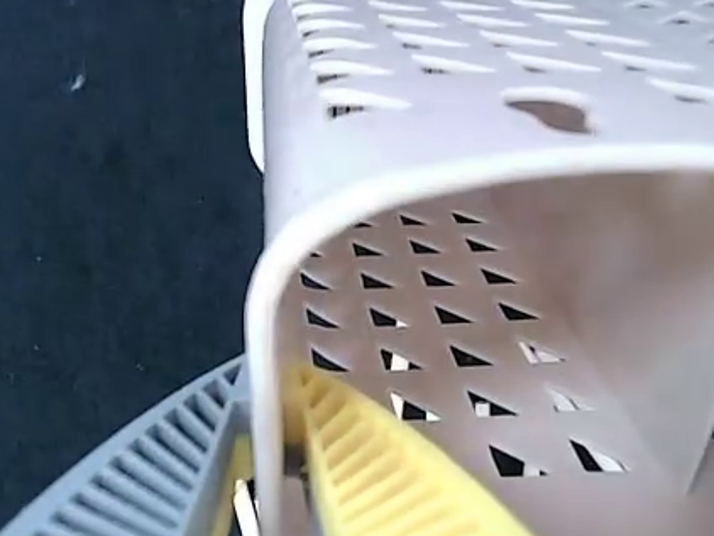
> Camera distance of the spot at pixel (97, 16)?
Roughly 24.1 cm.
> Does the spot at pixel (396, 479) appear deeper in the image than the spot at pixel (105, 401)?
No.
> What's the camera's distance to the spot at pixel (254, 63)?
Roughly 24.6 cm.
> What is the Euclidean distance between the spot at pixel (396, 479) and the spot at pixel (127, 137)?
Roughly 17.6 cm.
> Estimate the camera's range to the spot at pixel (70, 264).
Roughly 24.1 cm.
